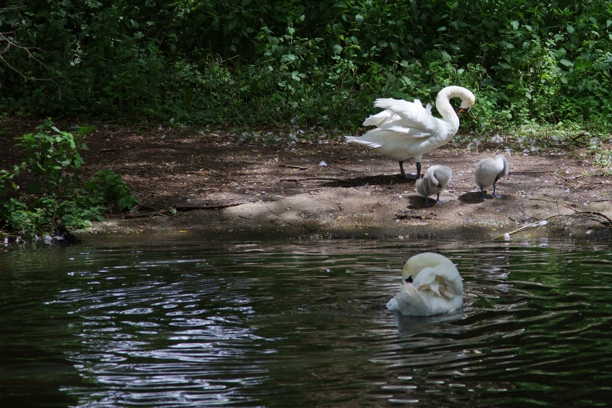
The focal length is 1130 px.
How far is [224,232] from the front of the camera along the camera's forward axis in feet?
42.0

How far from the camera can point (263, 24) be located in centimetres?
2486

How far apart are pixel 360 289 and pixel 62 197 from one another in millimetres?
7004

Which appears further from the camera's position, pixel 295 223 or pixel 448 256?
pixel 295 223

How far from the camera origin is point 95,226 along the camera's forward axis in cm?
1310

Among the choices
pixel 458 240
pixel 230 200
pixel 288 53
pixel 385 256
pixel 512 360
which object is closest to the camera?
pixel 512 360

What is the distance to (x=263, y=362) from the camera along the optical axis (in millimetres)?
5172

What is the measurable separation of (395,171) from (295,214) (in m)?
3.50

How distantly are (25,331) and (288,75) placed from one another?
17.1 m

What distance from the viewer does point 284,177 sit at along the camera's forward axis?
53.0 ft

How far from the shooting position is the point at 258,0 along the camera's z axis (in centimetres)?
2470

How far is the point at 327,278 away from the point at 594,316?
2.54m

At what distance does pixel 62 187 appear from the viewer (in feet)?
46.1

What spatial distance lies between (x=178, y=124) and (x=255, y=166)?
4.58 m

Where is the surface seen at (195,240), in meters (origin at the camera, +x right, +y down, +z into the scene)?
(-1.21, 0.40, 12.23)

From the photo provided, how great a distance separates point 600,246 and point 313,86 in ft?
45.2

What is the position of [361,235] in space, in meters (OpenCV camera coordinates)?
(0.63, 0.35, 12.72)

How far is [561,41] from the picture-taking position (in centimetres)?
2509

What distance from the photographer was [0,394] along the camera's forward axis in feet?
15.1

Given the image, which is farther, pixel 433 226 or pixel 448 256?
pixel 433 226

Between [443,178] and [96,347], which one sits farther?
[443,178]

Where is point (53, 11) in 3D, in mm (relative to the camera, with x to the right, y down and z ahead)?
(-5293, -4028, 23547)

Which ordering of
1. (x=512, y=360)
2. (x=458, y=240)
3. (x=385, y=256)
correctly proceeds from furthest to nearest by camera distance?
(x=458, y=240)
(x=385, y=256)
(x=512, y=360)
